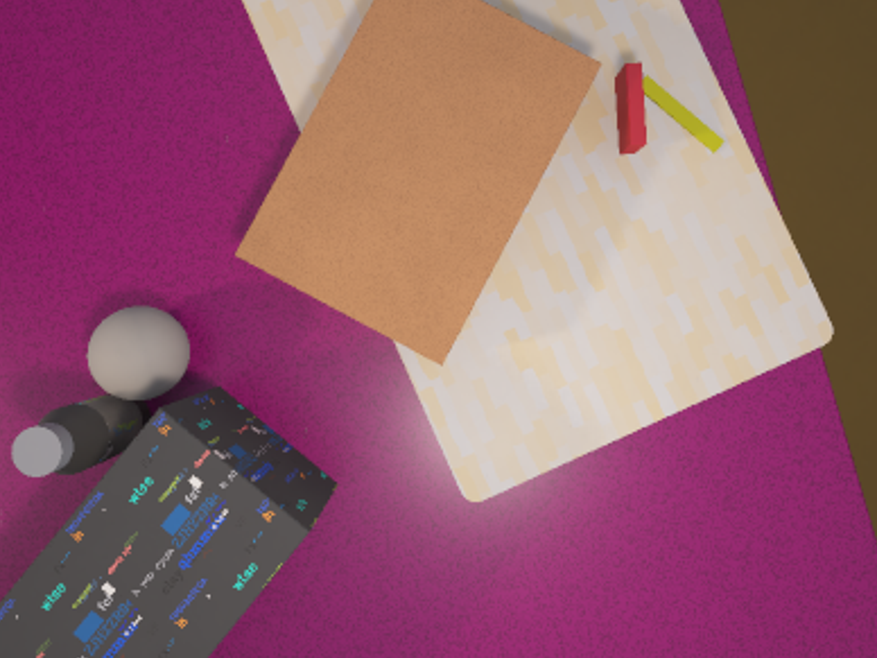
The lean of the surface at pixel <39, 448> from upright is 90 deg.
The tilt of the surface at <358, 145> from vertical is 90 deg.
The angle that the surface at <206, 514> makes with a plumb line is 90 deg.
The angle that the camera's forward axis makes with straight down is 2 deg.
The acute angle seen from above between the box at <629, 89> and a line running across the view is 87 deg.
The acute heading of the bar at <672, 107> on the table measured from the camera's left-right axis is 41 deg.
